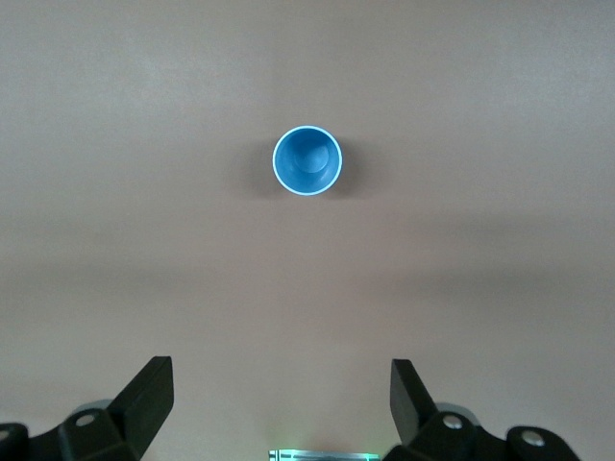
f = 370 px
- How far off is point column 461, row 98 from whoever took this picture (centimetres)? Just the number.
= 49.1
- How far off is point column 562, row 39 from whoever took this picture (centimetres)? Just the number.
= 46.7
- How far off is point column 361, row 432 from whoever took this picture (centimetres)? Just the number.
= 63.9
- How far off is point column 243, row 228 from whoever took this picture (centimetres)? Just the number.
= 55.4
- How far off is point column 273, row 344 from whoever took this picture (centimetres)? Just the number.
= 60.2
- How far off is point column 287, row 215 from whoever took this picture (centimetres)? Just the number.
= 54.6
